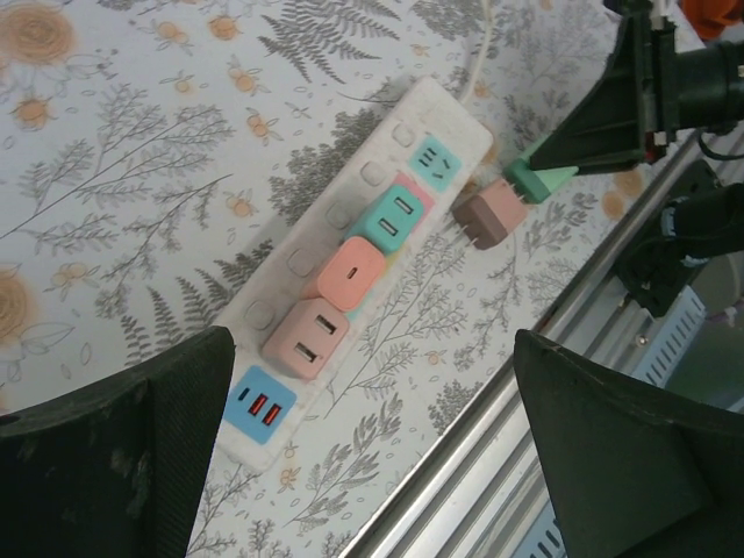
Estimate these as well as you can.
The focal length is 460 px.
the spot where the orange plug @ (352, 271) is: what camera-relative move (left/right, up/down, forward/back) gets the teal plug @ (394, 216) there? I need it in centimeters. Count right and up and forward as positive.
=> [-2.4, -3.2, -0.9]
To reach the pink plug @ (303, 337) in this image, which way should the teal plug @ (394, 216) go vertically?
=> down
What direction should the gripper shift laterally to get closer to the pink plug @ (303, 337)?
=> left
